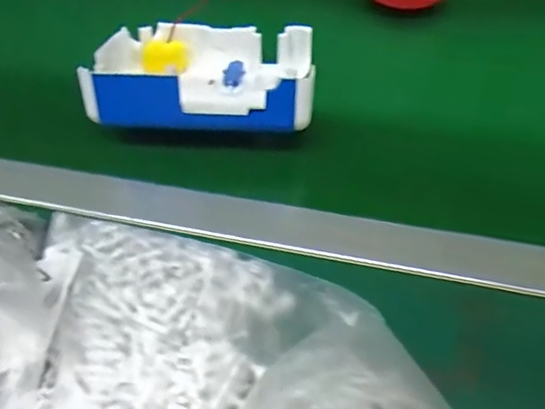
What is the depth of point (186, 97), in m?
0.424
